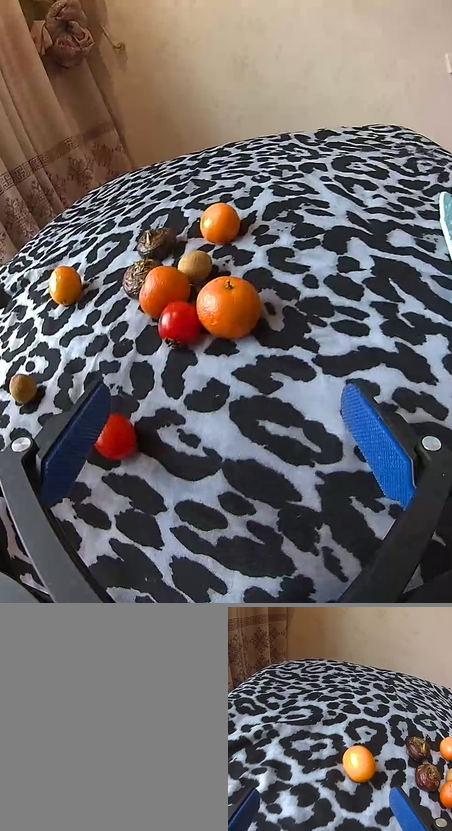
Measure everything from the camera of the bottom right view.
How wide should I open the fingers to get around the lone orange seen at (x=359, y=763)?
3.7 cm
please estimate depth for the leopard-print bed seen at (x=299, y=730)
23.9 cm
